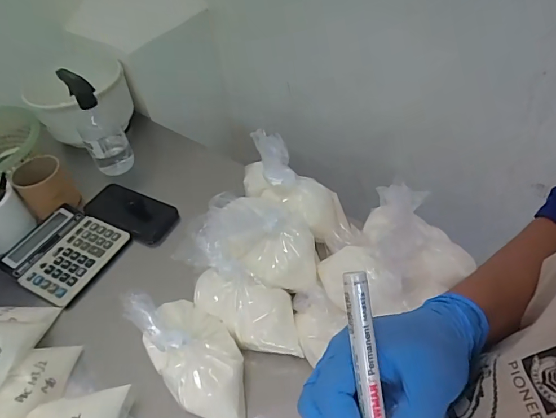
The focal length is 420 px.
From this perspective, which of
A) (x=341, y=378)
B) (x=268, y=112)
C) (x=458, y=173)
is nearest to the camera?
(x=341, y=378)

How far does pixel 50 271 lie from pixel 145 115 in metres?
0.466

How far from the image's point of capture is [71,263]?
705 millimetres

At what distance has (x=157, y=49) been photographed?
90.7 centimetres

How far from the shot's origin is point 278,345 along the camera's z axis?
54.2 centimetres

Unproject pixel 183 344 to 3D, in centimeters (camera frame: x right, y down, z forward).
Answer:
(-11.2, 16.0, 51.4)

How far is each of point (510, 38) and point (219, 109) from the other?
0.664 m

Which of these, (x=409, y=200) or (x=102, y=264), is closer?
(x=409, y=200)

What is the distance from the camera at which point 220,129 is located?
43.48 inches

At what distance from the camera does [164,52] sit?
0.903m

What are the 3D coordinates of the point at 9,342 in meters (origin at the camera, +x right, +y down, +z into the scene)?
(-0.323, 0.159, 0.527)

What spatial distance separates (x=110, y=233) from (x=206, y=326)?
0.279 m

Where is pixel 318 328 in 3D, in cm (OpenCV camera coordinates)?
(5.0, 14.5, 52.3)

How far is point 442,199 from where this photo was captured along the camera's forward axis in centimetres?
87.9

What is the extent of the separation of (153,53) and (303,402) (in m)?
0.836

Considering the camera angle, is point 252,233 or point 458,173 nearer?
point 252,233

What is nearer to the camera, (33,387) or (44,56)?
(33,387)

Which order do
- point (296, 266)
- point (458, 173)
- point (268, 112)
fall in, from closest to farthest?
point (296, 266) < point (458, 173) < point (268, 112)

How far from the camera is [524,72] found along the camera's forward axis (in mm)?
683

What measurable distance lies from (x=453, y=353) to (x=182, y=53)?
80.7cm

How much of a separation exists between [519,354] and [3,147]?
1.044m

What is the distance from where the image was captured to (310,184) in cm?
64.1

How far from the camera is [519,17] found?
60.5cm
